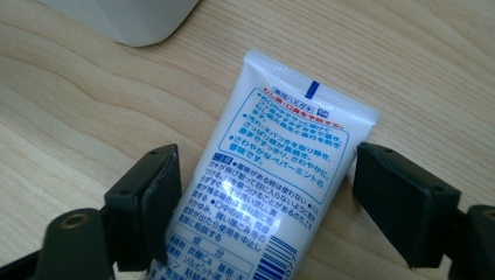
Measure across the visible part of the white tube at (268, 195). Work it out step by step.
Actual span ≈ 4.8 cm
Opposite edges: (198, 163), (321, 220)
Apparent span = √((321 - 198)² + (220 - 163)²) = 136 px
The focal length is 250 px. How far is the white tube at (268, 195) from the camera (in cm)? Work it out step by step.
Depth = focal length × actual span / apparent span = 250 × 4.8 / 136 = 8.8 cm
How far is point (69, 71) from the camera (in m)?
0.118
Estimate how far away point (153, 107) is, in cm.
11.4
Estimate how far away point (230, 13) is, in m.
0.128
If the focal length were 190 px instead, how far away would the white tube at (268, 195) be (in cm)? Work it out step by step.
Depth = focal length × actual span / apparent span = 190 × 4.8 / 136 = 6.7 cm
